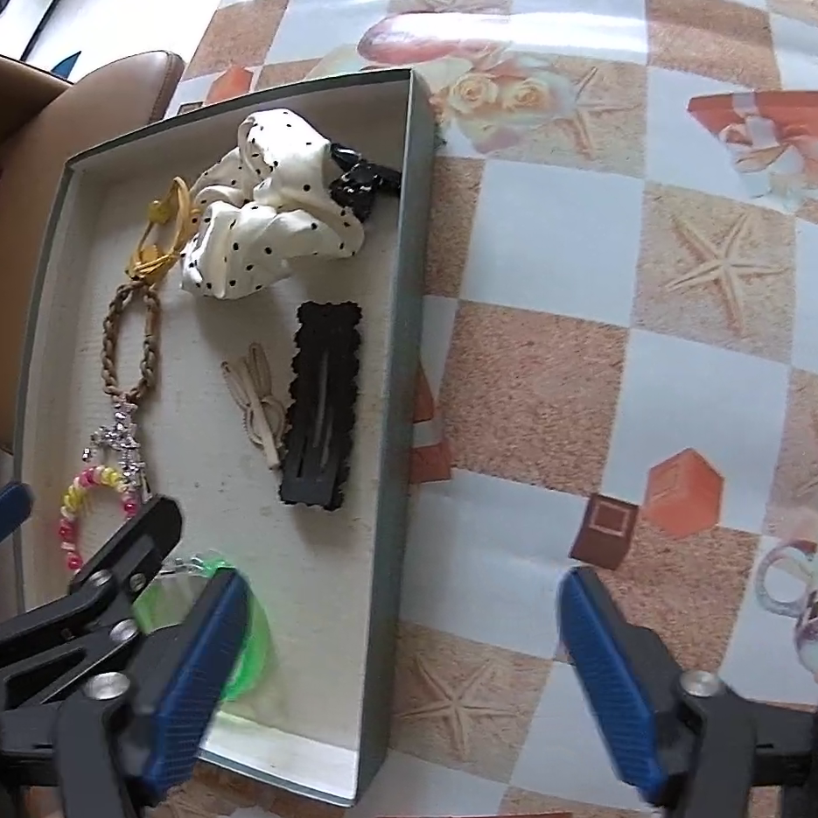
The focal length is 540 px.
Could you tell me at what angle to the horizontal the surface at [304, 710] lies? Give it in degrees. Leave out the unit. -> 2
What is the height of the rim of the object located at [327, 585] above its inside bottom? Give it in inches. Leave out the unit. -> 1.1
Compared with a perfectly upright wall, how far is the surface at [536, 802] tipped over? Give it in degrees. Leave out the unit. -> 90
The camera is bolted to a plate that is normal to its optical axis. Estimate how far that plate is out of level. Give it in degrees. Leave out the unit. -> 18
